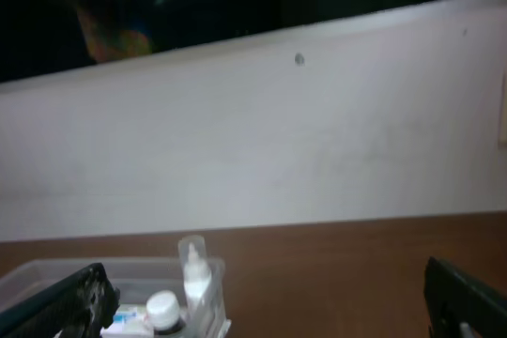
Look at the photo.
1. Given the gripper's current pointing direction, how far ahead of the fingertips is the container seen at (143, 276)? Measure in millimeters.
249 mm
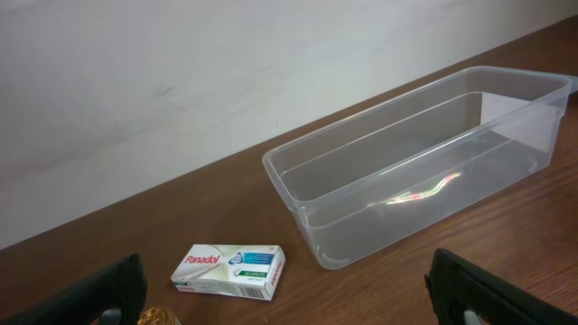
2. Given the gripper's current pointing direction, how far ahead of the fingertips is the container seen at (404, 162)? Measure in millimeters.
161 mm
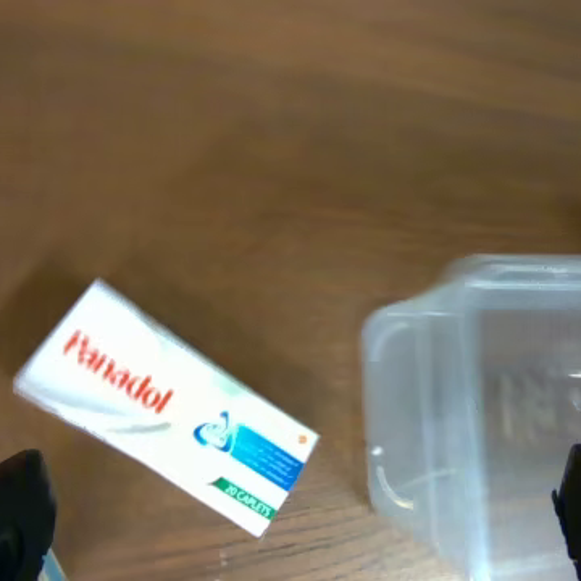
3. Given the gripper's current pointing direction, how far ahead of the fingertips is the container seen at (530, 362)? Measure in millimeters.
201 mm
